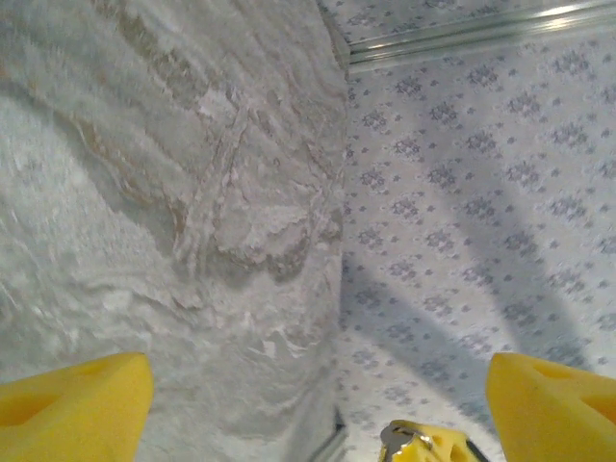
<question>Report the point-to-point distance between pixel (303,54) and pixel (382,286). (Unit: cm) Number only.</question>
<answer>40.1</answer>
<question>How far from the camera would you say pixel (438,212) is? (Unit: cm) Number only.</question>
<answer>64.1</answer>
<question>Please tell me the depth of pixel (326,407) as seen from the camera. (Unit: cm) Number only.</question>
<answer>63.8</answer>
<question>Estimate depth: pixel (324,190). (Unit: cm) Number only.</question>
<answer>59.8</answer>
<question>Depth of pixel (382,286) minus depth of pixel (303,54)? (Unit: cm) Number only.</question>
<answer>14.4</answer>
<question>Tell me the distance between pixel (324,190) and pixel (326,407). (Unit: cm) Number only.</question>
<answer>36.7</answer>
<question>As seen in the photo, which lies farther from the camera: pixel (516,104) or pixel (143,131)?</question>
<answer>pixel (516,104)</answer>
